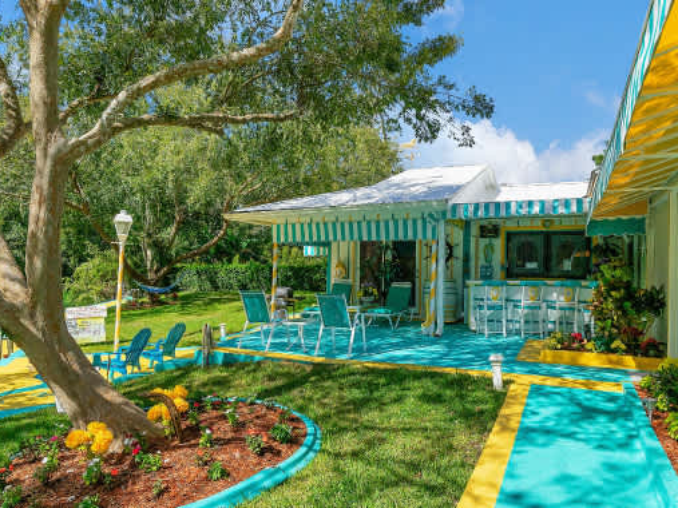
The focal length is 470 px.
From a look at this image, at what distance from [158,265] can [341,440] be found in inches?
812

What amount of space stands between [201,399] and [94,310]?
7705 millimetres

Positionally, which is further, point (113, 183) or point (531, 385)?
point (113, 183)

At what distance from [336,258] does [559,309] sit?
21.3ft

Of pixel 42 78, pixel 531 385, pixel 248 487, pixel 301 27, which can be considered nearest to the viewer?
pixel 248 487

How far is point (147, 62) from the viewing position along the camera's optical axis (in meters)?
7.60

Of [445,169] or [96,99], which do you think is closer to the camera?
[96,99]

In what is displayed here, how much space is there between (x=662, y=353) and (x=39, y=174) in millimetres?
8374

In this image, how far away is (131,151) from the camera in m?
16.8

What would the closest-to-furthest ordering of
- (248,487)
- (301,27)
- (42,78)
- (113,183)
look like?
1. (248,487)
2. (42,78)
3. (301,27)
4. (113,183)

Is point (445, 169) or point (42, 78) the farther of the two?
point (445, 169)

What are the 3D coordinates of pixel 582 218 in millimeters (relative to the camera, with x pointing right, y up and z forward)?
(6094, 888, 11975)

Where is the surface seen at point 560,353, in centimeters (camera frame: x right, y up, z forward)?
(356, -160, 765)

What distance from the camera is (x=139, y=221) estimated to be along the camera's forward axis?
68.1 feet

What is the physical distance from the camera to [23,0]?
4.20 metres

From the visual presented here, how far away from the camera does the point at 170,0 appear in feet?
22.8

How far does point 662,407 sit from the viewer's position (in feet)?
15.5

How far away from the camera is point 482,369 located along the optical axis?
7.10 m

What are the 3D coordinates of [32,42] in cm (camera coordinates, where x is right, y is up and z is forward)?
(-271, 188, 414)

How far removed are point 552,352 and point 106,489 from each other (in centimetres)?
666

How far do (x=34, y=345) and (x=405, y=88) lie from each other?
6.66 m

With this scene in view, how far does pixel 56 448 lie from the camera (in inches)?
159

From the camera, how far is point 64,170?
4.10 m
